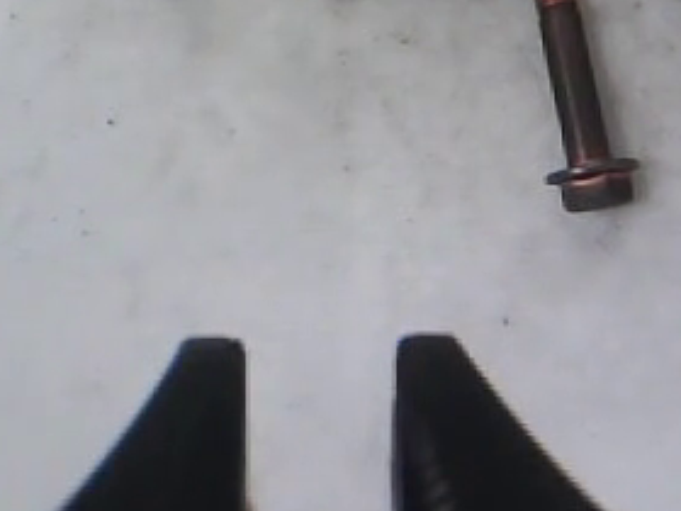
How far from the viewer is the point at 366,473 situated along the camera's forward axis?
1.010 feet

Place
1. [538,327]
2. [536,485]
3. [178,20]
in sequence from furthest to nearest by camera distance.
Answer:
[178,20] → [538,327] → [536,485]

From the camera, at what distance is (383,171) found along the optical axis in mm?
297

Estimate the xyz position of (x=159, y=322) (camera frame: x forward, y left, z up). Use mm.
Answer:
(327, 49, -18)

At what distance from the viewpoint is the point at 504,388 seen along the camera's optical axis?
0.956ft

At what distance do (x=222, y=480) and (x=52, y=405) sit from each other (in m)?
0.259

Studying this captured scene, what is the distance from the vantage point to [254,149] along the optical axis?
311mm

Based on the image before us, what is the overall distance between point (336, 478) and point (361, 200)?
70 mm

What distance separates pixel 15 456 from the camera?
1.148 feet

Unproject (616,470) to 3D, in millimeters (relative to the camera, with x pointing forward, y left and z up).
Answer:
(283, -63, -48)

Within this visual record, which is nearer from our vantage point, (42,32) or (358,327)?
(358,327)

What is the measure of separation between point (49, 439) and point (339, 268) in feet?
0.336

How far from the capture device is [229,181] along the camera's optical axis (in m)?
0.315

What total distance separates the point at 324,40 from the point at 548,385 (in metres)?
0.101

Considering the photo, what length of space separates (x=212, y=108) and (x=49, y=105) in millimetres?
53

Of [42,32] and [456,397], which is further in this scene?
[42,32]

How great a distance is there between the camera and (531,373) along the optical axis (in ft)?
0.946

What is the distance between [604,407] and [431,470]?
19.4 cm

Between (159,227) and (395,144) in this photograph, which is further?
(159,227)

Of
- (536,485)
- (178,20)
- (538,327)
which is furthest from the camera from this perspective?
(178,20)

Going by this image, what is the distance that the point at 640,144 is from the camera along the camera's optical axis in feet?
0.893

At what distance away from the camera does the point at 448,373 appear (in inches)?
4.23

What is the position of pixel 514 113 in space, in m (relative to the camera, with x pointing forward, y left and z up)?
(0.283, -0.042, 0.034)
